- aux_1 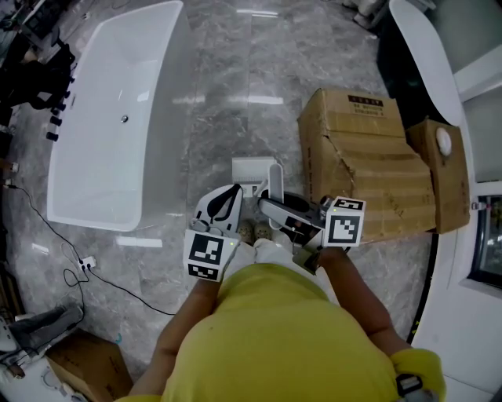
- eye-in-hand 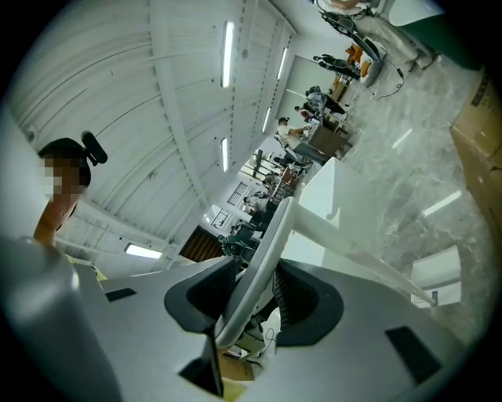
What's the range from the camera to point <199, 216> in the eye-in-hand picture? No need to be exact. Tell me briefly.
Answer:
The depth is 3.8 metres.
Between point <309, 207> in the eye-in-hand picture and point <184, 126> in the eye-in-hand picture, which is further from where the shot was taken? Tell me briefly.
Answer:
Point <184, 126> in the eye-in-hand picture is deeper.
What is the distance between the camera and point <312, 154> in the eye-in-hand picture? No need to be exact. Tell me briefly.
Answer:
Around 2.5 metres.
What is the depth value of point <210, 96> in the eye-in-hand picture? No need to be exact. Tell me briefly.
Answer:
That's 1.9 metres.
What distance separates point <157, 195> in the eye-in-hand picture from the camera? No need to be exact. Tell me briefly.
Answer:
Estimated at 2.0 metres.
